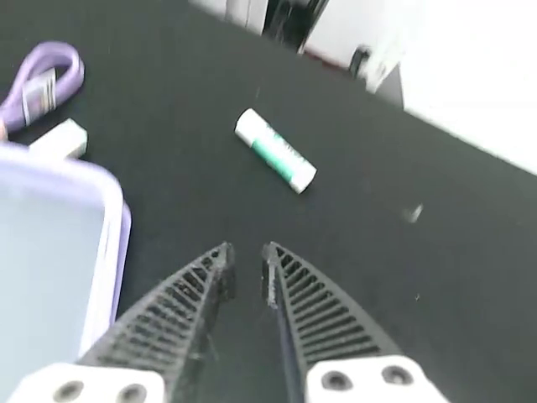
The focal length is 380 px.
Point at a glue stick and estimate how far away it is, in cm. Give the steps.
Pixel: (275, 149)
Endpoints: (240, 116), (309, 184)
Span in the image = sqrt((309 - 240)**2 + (184 - 116)**2) = 97 px
Physical span ~ 8.4 cm
Depth = focal length * physical span / span in the image = 380 * 8.4 / 97 = 32.9 cm
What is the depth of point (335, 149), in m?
0.37
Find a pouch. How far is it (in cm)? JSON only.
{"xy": [51, 243], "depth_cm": 22.4}
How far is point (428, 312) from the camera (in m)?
0.30
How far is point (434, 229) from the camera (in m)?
0.36
